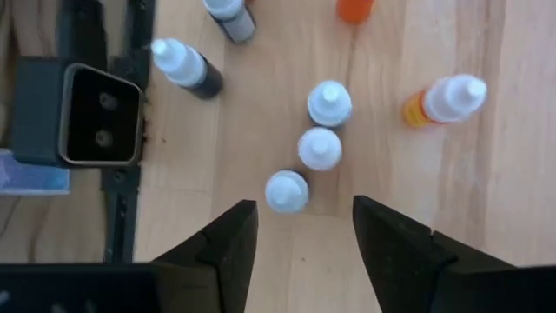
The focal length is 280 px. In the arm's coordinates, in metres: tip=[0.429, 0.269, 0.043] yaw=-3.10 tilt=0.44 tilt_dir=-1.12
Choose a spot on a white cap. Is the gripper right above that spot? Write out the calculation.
White cap: pixel (319, 143)
Spot straight below the gripper: (307, 204)
Error right in the image ~ 0.005 m
Error up in the image ~ 0.024 m
Image right, in the arm's axes = (cos(yaw), sin(yaw)) = (cos(-3.10), sin(-3.10)) = (-0.999, -0.042)
Image up, in the arm's axes = (-sin(yaw), cos(yaw)) = (0.042, -0.999)
Move = error right * image right + error up * image up = 0.005 * (-0.999, -0.042) + 0.024 * (0.042, -0.999) = (-0.004, -0.024) m
Goal = tip + move = (0.429, 0.269) + (-0.004, -0.024) = (0.425, 0.245) m
Distance to move = sqrt((-0.004)**2 + (-0.024)**2) = 0.024 m
Lined up (within 0.02 m)? 0.024 >= 0.02, so no
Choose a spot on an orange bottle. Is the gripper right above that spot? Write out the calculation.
Orange bottle: pixel (350, 16)
Spot straight below the gripper: (307, 204)
Error right in the image ~ 0.020 m
Error up in the image ~ 0.090 m
Image right, in the arm's axes = (cos(yaw), sin(yaw)) = (cos(-3.10), sin(-3.10)) = (-0.999, -0.042)
Image up, in the arm's axes = (-sin(yaw), cos(yaw)) = (0.042, -0.999)
Move = error right * image right + error up * image up = 0.020 * (-0.999, -0.042) + 0.090 * (0.042, -0.999) = (-0.016, -0.091) m
Goal = tip + move = (0.429, 0.269) + (-0.016, -0.091) = (0.413, 0.178) m
Distance to move = sqrt((-0.016)**2 + (-0.091)**2) = 0.092 m
Lined up (within 0.02 m)? 0.092 >= 0.02, so no
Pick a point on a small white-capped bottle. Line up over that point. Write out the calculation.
Small white-capped bottle: pixel (328, 101)
Spot straight below the gripper: (307, 204)
Error right in the image ~ 0.010 m
Error up in the image ~ 0.040 m
Image right, in the arm's axes = (cos(yaw), sin(yaw)) = (cos(-3.10), sin(-3.10)) = (-0.999, -0.042)
Image up, in the arm's axes = (-sin(yaw), cos(yaw)) = (0.042, -0.999)
Move = error right * image right + error up * image up = 0.010 * (-0.999, -0.042) + 0.040 * (0.042, -0.999) = (-0.008, -0.040) m
Goal = tip + move = (0.429, 0.269) + (-0.008, -0.040) = (0.421, 0.229) m
Distance to move = sqrt((-0.008)**2 + (-0.040)**2) = 0.041 m
Lined up to begin with (within 0.02 m)? 0.041 >= 0.02, so no
